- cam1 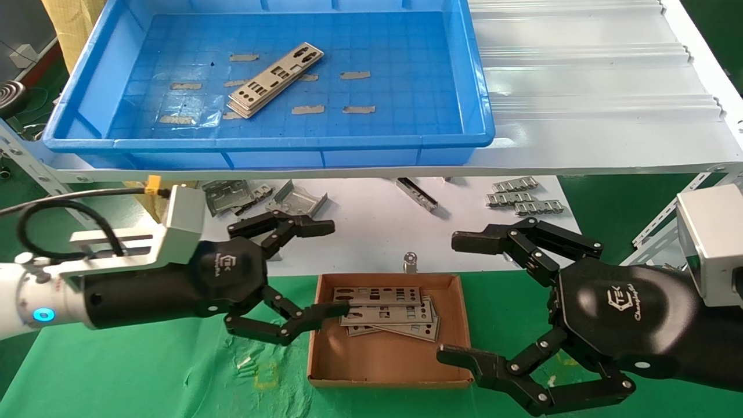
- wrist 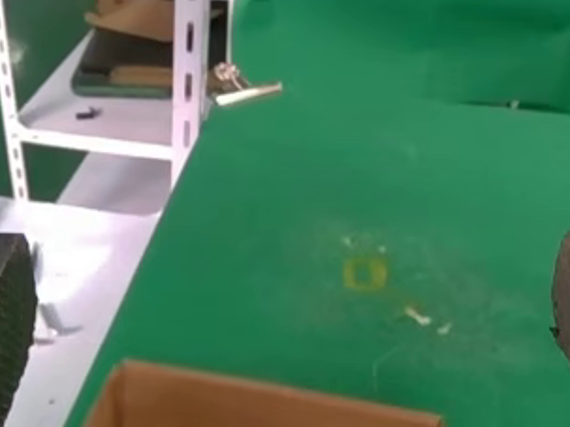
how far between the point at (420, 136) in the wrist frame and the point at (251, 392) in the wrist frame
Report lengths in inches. 15.5
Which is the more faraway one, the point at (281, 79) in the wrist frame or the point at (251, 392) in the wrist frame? point at (281, 79) in the wrist frame
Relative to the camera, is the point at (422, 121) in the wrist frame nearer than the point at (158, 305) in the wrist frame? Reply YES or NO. NO
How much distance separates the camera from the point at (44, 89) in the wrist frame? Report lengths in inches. 68.0
